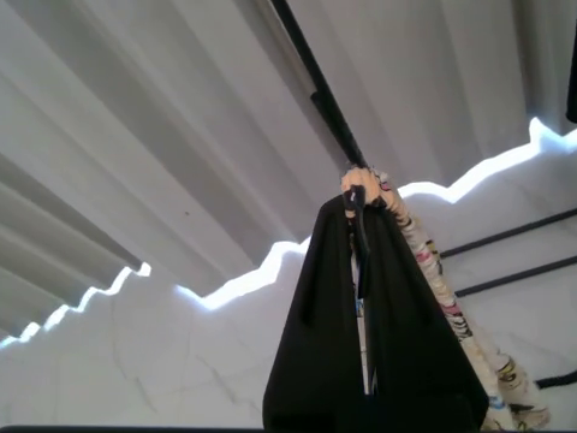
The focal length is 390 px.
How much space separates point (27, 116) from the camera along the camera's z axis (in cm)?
113.8

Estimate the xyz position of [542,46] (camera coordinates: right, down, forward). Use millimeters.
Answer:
(662, -444, 965)

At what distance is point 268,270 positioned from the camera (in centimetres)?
145.0

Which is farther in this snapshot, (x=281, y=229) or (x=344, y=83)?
(x=281, y=229)

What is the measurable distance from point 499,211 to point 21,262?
181.3 centimetres

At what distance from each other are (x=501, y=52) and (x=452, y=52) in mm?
131

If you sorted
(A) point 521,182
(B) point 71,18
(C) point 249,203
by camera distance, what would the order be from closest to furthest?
(B) point 71,18 < (A) point 521,182 < (C) point 249,203

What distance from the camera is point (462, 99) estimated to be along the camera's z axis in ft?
3.54

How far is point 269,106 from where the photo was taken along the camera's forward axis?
1.14 meters

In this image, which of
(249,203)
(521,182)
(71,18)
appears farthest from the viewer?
(249,203)

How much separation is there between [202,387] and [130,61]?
101.2 centimetres

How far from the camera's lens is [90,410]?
4.906 feet

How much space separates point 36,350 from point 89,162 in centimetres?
112.9

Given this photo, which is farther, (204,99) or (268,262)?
(268,262)

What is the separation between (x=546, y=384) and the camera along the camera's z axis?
85.0 centimetres

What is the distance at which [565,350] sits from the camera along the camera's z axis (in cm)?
87.5

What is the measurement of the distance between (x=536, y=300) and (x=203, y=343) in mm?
1072

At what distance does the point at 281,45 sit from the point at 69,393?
155.4 cm

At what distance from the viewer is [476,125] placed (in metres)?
1.14

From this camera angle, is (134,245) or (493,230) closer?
(493,230)

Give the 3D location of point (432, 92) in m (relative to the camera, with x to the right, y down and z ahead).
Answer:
(0.399, -0.346, 1.059)

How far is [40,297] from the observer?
1846 mm

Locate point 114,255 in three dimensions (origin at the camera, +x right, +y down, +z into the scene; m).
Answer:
(-0.718, 0.163, 1.667)
